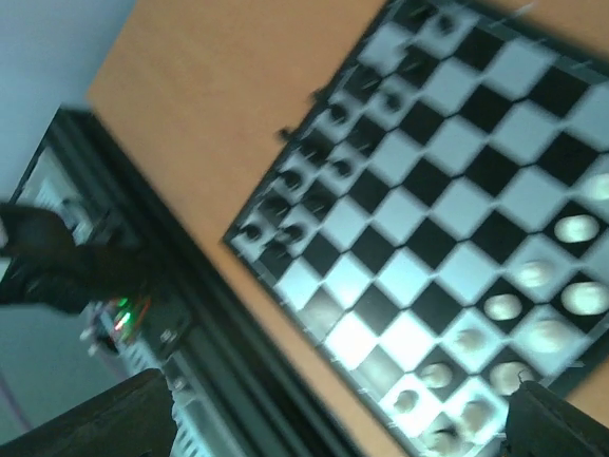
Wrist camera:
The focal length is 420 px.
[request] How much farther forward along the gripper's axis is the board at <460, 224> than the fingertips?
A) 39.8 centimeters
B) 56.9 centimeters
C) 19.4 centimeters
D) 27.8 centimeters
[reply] C
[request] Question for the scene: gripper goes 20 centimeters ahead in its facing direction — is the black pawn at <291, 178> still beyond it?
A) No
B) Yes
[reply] B
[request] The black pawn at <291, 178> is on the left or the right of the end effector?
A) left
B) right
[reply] A
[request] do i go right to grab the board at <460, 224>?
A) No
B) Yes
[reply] B
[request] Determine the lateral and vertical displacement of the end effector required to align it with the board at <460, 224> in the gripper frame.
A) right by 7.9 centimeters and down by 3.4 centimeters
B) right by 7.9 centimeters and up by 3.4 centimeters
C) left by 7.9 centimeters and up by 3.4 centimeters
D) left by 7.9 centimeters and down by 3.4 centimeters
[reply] A
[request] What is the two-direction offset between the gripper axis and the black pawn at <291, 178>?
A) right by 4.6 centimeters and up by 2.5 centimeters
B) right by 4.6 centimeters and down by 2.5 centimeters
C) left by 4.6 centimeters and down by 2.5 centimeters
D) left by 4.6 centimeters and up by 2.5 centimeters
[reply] C
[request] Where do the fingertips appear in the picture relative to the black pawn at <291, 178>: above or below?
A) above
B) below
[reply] B
